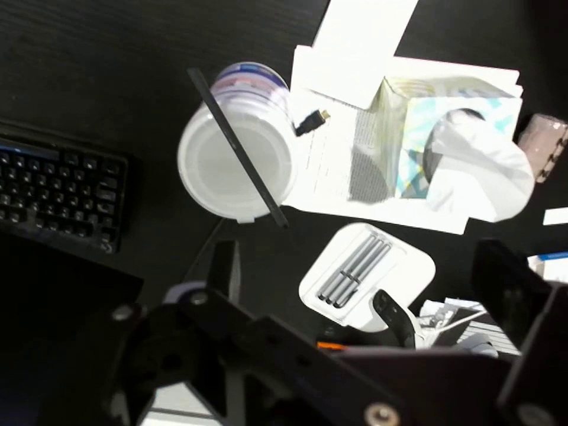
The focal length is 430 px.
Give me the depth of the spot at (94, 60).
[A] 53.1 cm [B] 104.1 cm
[A]
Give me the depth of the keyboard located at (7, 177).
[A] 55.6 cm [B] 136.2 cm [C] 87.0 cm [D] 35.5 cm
[A]
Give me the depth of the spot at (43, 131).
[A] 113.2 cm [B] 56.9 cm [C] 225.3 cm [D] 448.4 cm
[B]
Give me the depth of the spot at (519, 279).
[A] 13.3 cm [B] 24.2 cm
[A]
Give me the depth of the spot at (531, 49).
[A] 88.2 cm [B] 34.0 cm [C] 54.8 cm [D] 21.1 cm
[C]
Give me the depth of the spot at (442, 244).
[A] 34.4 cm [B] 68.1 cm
[B]
